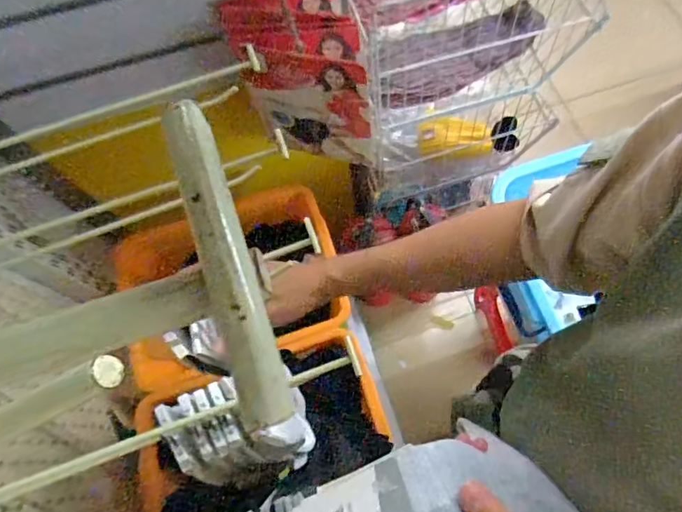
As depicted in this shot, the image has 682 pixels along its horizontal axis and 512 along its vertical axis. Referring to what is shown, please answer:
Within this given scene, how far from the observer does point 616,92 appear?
1659 millimetres

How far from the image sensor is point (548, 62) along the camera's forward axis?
2.954 feet

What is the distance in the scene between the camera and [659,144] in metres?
0.279

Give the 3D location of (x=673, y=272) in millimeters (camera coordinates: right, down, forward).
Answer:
(186, 9, 260)

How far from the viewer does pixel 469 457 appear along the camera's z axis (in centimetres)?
31.1

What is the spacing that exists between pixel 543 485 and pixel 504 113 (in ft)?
3.336

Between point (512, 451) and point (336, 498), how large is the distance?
5.50 inches

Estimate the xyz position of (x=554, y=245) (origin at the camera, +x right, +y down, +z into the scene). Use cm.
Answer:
(18.6, -0.9, 41.4)

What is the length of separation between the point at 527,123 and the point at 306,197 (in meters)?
0.558

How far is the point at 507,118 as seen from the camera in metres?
1.152

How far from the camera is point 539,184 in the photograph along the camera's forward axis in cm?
43.9

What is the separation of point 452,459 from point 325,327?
56.4 centimetres

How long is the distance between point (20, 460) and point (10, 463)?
0.014 metres

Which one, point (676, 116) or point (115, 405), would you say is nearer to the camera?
point (676, 116)

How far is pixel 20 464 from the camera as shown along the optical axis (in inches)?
25.54

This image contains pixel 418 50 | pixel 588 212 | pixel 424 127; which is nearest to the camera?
pixel 588 212

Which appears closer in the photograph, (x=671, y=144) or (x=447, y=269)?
(x=671, y=144)

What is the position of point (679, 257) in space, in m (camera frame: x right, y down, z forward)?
(0.187, 0.001, 0.256)

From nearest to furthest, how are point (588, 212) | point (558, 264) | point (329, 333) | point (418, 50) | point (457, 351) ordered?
point (588, 212) < point (558, 264) < point (329, 333) < point (418, 50) < point (457, 351)

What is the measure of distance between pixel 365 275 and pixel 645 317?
0.280m

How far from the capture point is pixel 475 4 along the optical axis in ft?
3.522

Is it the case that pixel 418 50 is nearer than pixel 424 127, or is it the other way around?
pixel 418 50

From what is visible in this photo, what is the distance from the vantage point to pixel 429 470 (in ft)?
0.973
